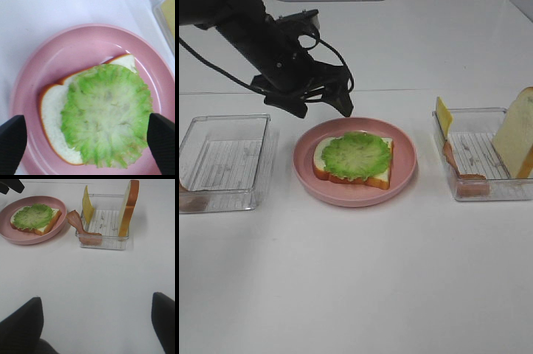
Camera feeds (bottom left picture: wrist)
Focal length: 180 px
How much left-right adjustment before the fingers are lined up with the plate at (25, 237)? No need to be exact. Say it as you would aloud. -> One hundred eighty-two millimetres to the left.
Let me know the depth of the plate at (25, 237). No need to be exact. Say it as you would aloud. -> Five hundred seven millimetres.
